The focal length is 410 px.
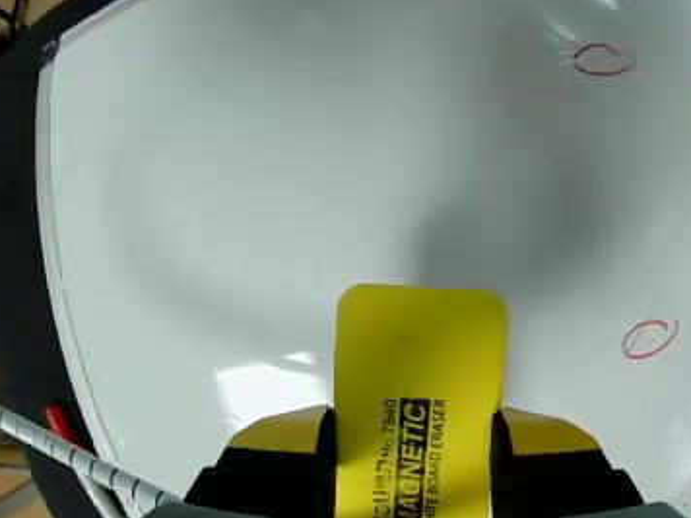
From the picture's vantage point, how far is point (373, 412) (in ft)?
0.32

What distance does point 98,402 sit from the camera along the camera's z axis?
0.740ft

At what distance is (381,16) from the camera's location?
20.0 cm

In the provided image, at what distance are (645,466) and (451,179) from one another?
21.6 cm

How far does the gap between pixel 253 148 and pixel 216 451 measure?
0.17 meters

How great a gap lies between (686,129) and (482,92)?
0.14 m

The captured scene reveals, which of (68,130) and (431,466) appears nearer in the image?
(431,466)

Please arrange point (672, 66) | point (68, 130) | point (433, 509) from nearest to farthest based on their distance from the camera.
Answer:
point (433, 509) < point (672, 66) < point (68, 130)

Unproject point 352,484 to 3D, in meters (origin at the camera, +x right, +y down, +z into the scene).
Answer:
(0.000, 0.060, 0.097)

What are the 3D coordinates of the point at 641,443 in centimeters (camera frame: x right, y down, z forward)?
(17.1, 11.6, 18.0)

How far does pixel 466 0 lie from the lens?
0.19 metres

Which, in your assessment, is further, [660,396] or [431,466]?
[660,396]

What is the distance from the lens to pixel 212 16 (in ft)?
0.70

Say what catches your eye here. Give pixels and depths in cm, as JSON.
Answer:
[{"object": "eraser", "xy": [420, 342], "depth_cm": 10.0}]

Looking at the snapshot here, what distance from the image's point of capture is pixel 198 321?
0.701 ft

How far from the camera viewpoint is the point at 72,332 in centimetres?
22.8

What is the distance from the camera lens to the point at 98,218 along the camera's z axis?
224 millimetres

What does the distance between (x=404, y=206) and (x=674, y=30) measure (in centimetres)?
22.5
